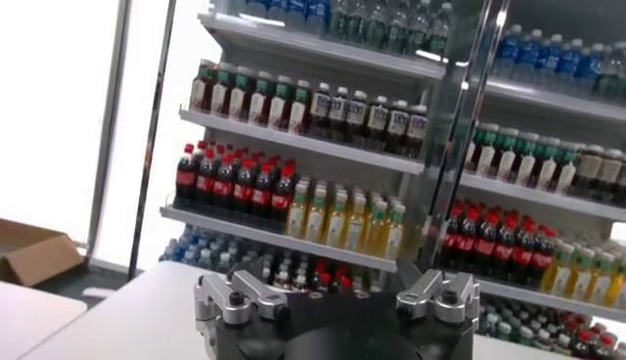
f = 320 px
Comparing how far pixel (263, 44) and pixel (61, 76) are from the camera, the nearer is pixel (263, 44).
distance from pixel (476, 154) to pixel (61, 76) is roughly two hundred seventeen centimetres
Looking through the camera, pixel (194, 98) is about one hundred seventeen centimetres away.
From the lens, pixel (549, 70) is about one hundred eleven centimetres away.
The distance between the lens and pixel (530, 239) is one hundred fifteen centimetres.
